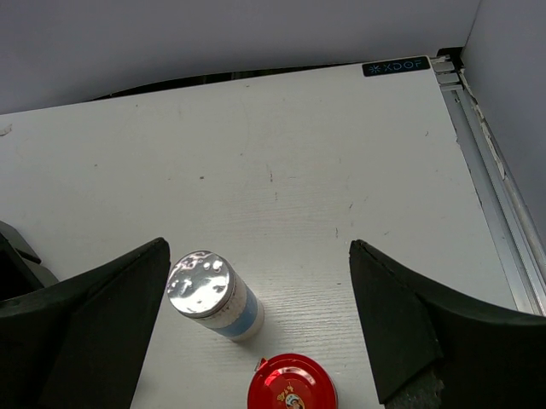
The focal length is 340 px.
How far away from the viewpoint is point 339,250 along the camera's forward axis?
17.01 inches

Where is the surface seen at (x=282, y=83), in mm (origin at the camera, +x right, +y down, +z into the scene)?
(17, -228, 600)

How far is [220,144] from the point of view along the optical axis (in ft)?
1.82

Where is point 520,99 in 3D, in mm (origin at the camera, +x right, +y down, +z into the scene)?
(334, -149, 446)

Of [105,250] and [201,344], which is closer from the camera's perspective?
[201,344]

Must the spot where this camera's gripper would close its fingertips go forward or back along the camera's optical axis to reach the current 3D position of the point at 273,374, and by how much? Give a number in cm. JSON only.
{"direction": "forward", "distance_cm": 9.9}

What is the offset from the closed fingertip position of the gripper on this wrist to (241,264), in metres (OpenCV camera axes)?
(-0.036, 0.057, 0.297)

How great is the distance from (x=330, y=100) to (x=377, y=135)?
4.28 inches

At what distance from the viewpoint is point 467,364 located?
0.198ft

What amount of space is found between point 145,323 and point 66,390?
4.4 cm

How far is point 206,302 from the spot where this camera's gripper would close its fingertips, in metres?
0.15

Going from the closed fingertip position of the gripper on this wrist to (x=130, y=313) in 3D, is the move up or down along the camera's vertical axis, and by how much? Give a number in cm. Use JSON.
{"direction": "down", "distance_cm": 1.8}

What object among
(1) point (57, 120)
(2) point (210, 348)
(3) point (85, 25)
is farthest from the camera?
(1) point (57, 120)

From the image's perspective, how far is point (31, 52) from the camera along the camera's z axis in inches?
24.00

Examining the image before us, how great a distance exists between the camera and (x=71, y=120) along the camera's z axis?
25.75 inches

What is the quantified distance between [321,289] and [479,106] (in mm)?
412

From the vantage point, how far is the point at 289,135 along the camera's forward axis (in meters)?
0.54

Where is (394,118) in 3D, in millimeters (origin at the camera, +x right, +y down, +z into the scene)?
(189, -142, 520)

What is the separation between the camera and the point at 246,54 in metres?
0.63

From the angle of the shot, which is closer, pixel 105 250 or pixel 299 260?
pixel 299 260

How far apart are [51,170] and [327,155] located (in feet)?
1.60

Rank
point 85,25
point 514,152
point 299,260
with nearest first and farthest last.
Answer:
point 299,260 → point 514,152 → point 85,25

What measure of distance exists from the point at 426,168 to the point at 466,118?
0.15 m

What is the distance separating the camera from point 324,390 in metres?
0.24

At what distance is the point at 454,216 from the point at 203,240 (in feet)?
1.10

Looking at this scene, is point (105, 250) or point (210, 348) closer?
point (210, 348)

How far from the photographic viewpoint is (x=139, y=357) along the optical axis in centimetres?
11.7
